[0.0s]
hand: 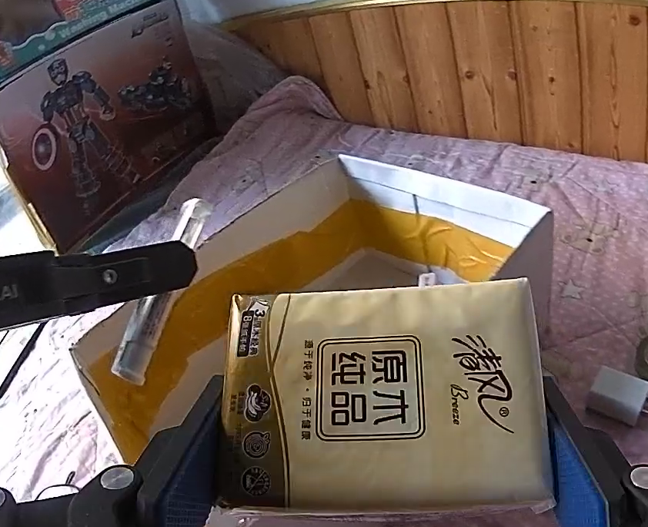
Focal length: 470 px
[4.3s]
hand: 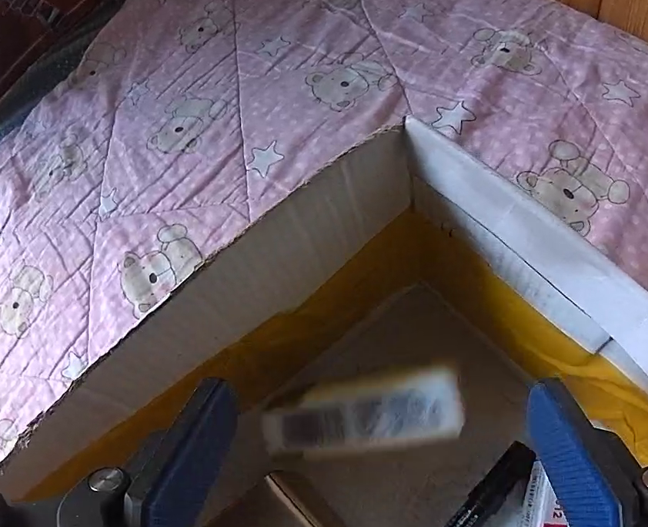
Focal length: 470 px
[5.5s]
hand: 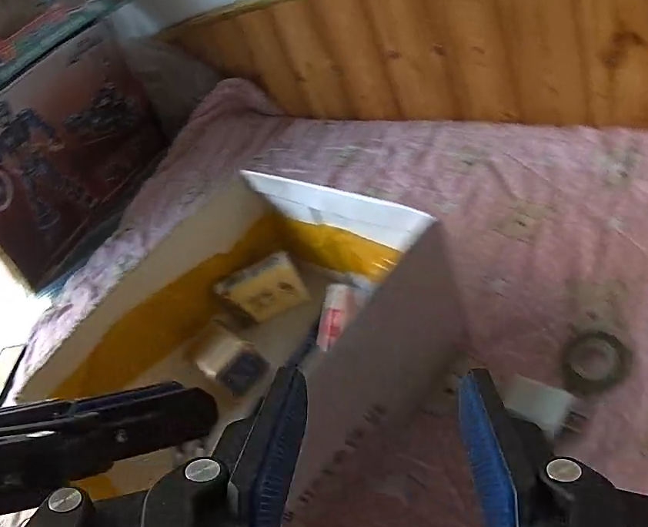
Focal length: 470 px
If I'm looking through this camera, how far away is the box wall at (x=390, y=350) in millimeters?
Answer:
286 millimetres, roughly.
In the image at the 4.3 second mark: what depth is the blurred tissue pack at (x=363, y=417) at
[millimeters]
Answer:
Approximately 165 millimetres.
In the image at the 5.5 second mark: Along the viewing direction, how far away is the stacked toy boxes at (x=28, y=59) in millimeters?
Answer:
Roughly 692 millimetres from the viewpoint.
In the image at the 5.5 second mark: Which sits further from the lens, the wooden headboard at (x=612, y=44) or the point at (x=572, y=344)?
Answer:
I think the wooden headboard at (x=612, y=44).
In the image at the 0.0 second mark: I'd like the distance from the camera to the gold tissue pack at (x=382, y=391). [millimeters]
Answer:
97 millimetres.
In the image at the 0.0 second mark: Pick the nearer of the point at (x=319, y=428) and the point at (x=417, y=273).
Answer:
the point at (x=319, y=428)
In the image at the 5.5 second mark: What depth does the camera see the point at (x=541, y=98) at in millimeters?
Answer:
Looks like 504 millimetres.
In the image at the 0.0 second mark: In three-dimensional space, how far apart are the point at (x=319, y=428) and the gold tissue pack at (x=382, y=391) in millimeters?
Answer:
Somewhere around 16 millimetres.
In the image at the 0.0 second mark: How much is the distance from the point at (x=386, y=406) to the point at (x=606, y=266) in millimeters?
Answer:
Roughly 397 millimetres.
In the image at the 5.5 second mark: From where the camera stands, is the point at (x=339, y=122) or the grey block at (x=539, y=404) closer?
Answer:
Pretty sure it's the grey block at (x=539, y=404).
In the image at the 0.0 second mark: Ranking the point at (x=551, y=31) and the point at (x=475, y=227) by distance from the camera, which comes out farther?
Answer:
The point at (x=551, y=31) is farther.
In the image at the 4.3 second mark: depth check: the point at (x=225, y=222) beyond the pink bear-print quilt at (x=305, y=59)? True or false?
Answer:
False.
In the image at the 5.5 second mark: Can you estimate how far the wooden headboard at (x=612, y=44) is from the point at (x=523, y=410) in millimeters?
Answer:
I'd say 393 millimetres.
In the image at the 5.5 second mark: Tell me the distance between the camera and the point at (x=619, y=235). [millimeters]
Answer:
About 361 millimetres.
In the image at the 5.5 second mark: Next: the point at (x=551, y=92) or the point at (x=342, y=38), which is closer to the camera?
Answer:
The point at (x=551, y=92), I think.
